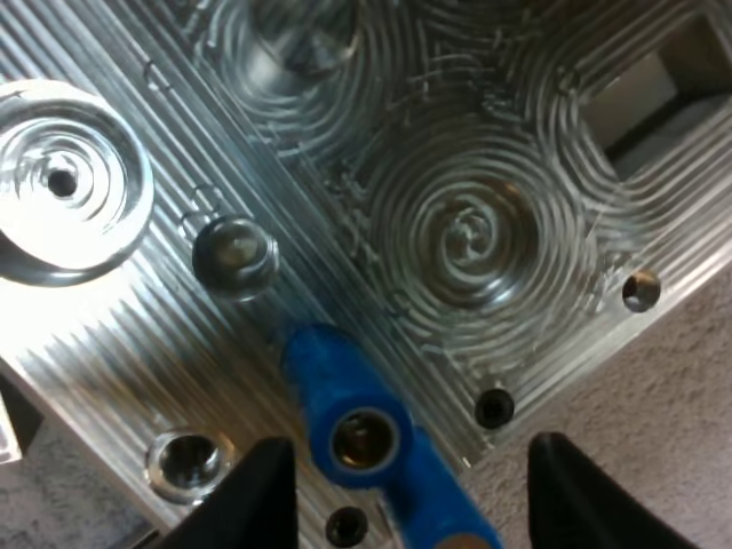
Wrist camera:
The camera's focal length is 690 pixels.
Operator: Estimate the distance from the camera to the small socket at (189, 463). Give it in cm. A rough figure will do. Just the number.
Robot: 16
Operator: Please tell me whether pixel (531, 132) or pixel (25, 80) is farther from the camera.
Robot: pixel (531, 132)
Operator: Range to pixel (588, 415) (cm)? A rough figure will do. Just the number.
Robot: 25
